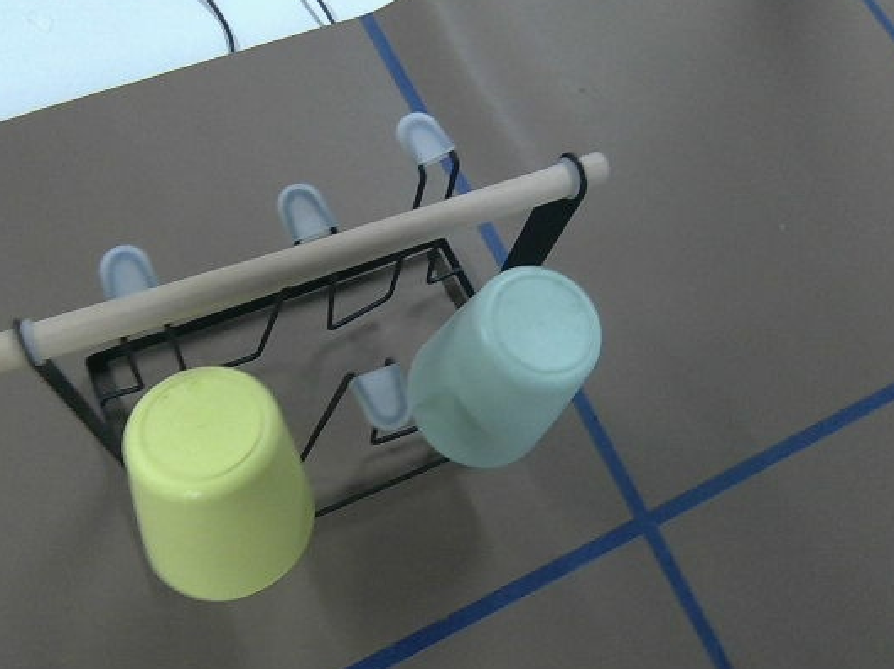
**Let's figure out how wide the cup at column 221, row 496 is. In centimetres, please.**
6.4 centimetres

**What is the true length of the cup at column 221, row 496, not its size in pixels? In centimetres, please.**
9.8 centimetres

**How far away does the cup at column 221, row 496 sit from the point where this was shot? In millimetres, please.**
280 millimetres

